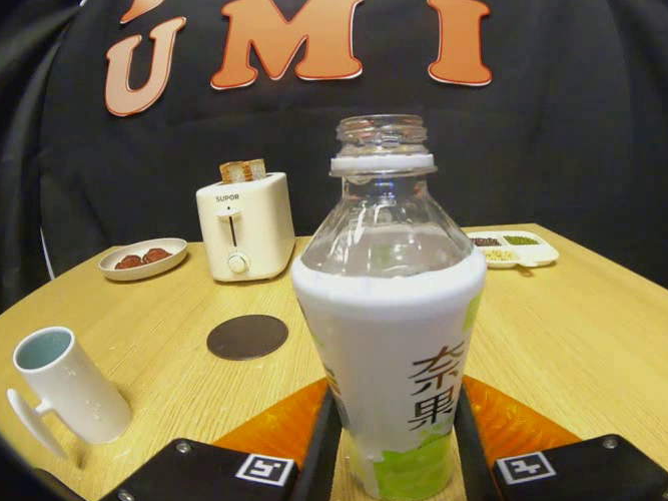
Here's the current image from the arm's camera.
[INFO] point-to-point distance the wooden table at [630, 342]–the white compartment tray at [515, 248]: 26.2 cm
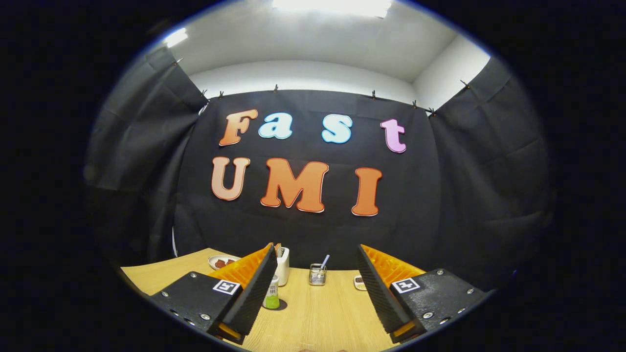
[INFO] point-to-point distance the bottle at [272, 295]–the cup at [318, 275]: 29.3 cm
